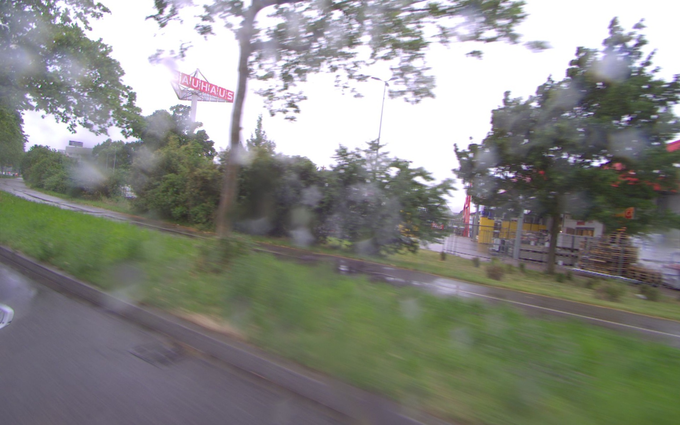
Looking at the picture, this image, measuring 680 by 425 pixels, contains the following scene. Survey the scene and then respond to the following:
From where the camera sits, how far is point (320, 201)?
14.4 meters

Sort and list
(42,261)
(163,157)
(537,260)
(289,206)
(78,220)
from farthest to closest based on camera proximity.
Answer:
1. (537,260)
2. (163,157)
3. (289,206)
4. (78,220)
5. (42,261)

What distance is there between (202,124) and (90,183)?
397 inches

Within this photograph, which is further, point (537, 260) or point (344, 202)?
point (537, 260)

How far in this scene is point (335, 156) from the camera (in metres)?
12.4

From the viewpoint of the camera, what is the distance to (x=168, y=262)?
21.7ft

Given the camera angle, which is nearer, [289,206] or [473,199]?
[289,206]

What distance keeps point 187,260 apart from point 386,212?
8.67 m

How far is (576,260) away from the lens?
82.7ft

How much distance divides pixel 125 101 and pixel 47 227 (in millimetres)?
12342

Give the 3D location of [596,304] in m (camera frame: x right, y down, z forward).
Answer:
(6.30, 1.95, 8.63)

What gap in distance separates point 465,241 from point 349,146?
42.1 feet

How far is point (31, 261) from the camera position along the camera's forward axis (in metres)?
5.95

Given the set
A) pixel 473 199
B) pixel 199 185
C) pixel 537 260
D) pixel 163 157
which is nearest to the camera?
pixel 199 185

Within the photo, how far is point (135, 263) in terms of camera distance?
6.23m

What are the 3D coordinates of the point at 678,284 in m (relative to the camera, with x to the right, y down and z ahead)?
(16.59, 2.97, 17.21)

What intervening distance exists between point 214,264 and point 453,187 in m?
9.35

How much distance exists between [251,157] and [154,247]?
396 inches

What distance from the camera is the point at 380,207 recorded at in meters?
13.2

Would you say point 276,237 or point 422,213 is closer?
point 422,213

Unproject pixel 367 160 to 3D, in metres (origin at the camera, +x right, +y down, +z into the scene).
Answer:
(0.92, -2.11, 12.47)

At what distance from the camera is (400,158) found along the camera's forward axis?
43.2ft

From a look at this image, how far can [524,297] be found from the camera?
27.5 feet
